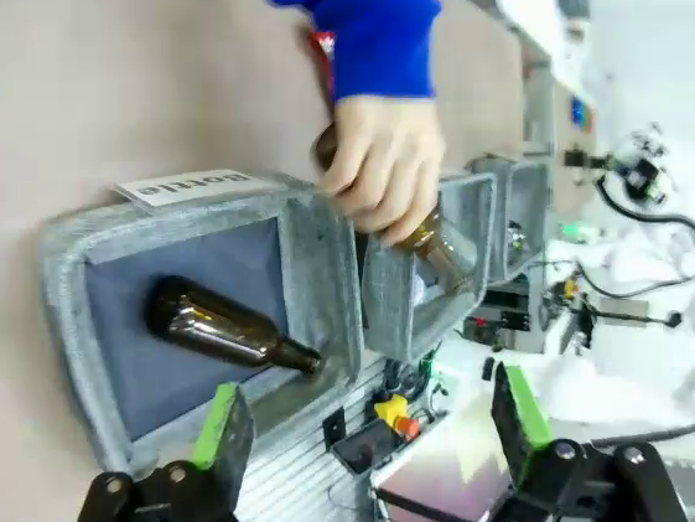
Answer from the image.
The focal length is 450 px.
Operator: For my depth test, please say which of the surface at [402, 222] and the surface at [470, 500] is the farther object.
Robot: the surface at [470, 500]
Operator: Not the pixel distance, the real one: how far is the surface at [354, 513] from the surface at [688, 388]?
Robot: 77.3 cm
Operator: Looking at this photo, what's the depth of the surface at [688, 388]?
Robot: 72.3 cm
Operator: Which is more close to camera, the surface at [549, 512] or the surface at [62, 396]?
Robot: the surface at [549, 512]
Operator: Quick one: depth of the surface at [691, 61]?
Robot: 242.3 cm
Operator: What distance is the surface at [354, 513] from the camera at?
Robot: 87.6 cm
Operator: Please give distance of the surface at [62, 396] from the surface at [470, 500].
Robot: 114.5 cm
